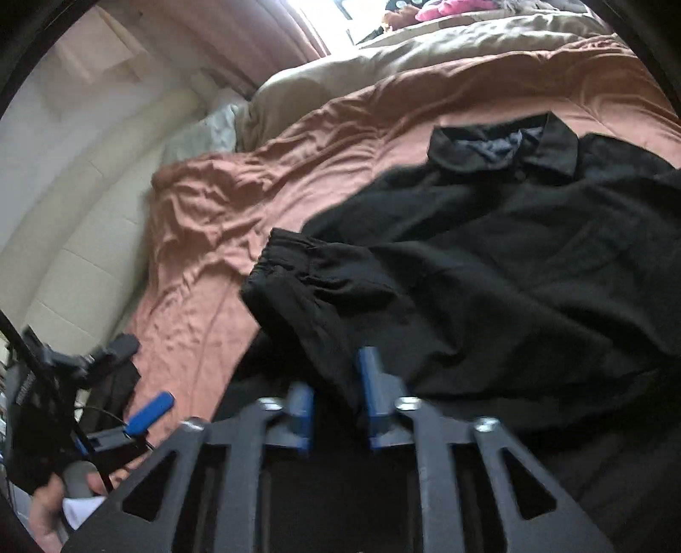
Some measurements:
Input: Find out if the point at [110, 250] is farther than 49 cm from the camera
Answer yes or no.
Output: Yes
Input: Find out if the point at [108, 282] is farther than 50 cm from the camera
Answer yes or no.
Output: Yes
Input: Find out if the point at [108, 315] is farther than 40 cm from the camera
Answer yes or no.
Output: Yes
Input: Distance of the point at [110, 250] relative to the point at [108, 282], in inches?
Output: 5.1 in
